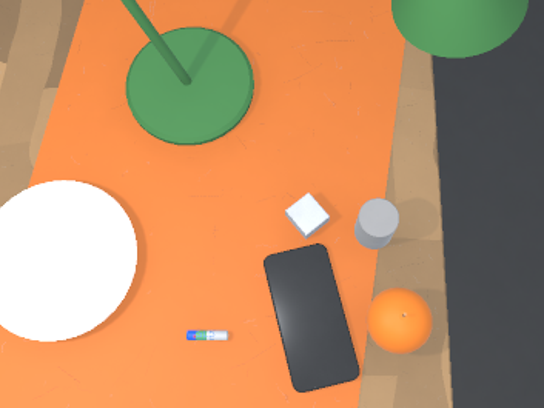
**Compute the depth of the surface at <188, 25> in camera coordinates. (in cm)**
92.9 centimeters

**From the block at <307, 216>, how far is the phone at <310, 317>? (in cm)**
11.1 centimeters

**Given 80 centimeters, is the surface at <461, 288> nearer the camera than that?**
no

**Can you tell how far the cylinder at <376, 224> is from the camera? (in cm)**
79.1 centimeters

